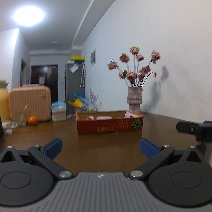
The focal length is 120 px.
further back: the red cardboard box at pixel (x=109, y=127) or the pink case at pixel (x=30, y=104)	the pink case
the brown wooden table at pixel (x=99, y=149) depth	39.1 cm
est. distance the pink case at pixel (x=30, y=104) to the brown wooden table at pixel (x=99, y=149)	57.7 cm
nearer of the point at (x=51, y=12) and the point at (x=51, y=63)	the point at (x=51, y=12)
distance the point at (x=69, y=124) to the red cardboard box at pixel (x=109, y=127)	29.2 cm
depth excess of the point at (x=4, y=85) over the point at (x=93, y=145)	19.8 cm
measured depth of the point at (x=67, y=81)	324.8 cm
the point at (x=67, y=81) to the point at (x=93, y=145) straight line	311.4 cm
